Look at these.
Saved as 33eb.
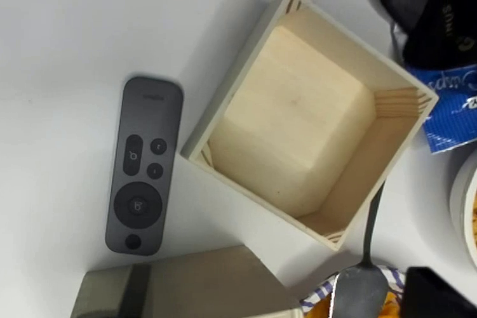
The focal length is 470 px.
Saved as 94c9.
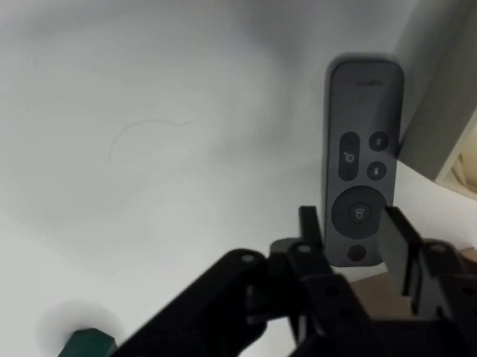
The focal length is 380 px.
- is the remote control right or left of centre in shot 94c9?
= right
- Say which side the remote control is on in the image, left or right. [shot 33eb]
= left
